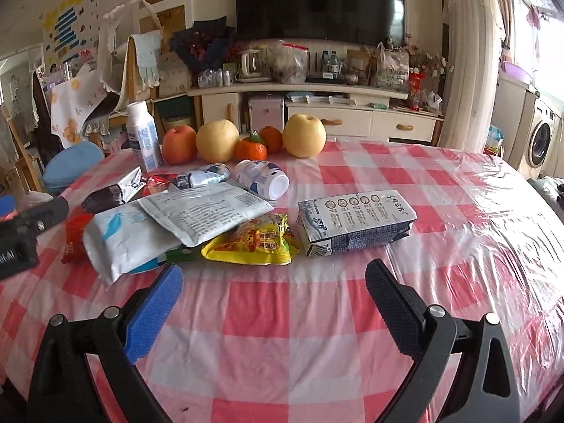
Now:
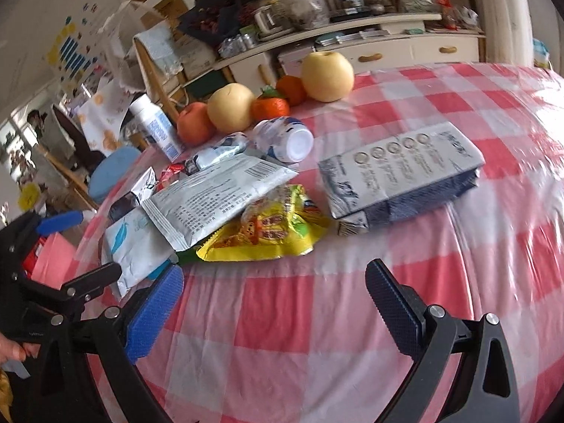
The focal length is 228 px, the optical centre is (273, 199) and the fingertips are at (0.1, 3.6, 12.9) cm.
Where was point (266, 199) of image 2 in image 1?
[260, 220]
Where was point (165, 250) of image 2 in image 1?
[166, 245]
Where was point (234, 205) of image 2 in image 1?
[230, 220]
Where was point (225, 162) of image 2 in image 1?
[214, 186]
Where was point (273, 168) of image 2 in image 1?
[257, 200]
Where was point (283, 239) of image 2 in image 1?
[274, 250]
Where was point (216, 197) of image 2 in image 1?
[216, 211]
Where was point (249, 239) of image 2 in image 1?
[248, 247]
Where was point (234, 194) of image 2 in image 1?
[230, 213]
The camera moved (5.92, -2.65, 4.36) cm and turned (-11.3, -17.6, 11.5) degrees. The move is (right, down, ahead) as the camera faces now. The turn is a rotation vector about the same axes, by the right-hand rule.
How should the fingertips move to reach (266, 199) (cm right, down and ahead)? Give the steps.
Match in image 1: (260, 220)
Lens distortion: small
Without the rotation = (260, 220) rotated by (11.3, 17.6, -11.5) degrees = (331, 170)
Parallax in x = 331 − 266 = 65 px
Pixels from centre = 331 − 273 = 58 px
Depth = (focal length × move right − pixels from centre × move ahead) / parallax = (228 × 5.92 − 58 × 4.36) / 65 = (1349.76 − 252.88) / 65 = 1096.88 / 65 = 16.9 cm
Right of the camera = (x − centre x) × depth / focal length = (266 − 273) × 16.9 / 228 = -0.5 cm
Down from the camera = (y − centre y) × depth / focal length = (199 − 199) × 16.9 / 228 = 0.0 cm
From the fingertips = (right, down, depth) − fingertips = (-0.5, 0.0, 16.9) − (0.1, 3.6, 12.9) = (-0.6, -3.6, 4.0) cm
Is that point where the fingertips would close? no
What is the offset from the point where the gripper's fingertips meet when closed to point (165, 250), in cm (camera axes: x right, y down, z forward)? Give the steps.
Match in image 1: (166, 245)
Lens distortion: large, but it has little effect on this depth
Without the rotation = (166, 245) rotated by (11.3, 17.6, -11.5) degrees = (250, 209)
Parallax in x = 250 − 165 = 85 px
Pixels from centre = 250 − 273 = -23 px
Depth = (focal length × move right − pixels from centre × move ahead) / parallax = (228 × 5.92 − (-23) × 4.36) / 85 = (1349.76 − (-100.28)) / 85 = 1450.04 / 85 = 17.1 cm
Right of the camera ≈ -8.9 cm
Down from the camera ≈ 4.3 cm
From the fingertips = (right, down, depth) − fingertips = (-8.9, 4.3, 17.1) − (0.1, 3.6, 12.9) = (-9.0, 0.7, 4.2) cm
Is that point where the fingertips would close? no
